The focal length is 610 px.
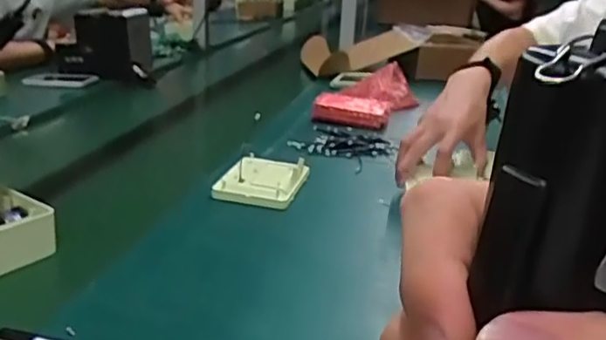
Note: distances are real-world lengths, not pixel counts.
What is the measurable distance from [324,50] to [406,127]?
56.8cm

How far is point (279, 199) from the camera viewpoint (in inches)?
29.34

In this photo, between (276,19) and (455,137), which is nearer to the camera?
(455,137)

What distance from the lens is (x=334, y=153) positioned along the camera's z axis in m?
0.96

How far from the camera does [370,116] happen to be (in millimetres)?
1119

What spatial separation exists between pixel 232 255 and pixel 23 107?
896 millimetres

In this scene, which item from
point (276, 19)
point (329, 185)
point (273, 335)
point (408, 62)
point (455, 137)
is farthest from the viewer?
point (276, 19)

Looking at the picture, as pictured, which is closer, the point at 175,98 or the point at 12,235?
the point at 12,235

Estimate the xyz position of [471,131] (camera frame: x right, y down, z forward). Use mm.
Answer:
(222, -51, 807)

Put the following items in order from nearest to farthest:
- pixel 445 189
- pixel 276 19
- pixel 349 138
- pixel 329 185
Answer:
pixel 445 189, pixel 329 185, pixel 349 138, pixel 276 19

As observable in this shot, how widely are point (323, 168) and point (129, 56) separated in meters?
0.65

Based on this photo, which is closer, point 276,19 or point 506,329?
point 506,329

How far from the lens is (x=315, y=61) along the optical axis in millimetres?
1624

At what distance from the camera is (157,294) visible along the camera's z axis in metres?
0.57

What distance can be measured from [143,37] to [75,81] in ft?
0.60

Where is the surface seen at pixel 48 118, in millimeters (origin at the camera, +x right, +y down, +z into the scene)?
(-562, -115, 1356)

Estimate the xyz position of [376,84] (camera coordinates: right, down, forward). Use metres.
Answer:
(0.152, -0.177, 1.266)

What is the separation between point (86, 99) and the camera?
1354mm

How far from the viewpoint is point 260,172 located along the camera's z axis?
0.80 metres

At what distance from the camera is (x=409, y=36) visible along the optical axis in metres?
1.58

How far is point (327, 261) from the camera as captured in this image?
0.63 m

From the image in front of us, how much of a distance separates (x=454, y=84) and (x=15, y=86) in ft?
3.12

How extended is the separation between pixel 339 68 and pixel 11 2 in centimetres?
85.8
